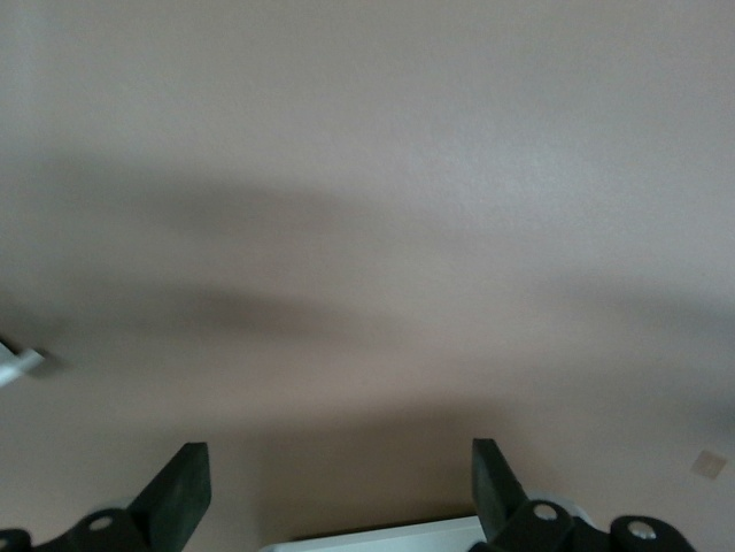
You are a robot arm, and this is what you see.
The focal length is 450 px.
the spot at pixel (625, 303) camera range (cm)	35.4
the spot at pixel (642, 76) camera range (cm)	31.5
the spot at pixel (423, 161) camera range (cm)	31.5
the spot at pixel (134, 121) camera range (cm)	29.3
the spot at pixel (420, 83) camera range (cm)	30.3
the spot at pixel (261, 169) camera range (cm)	30.7
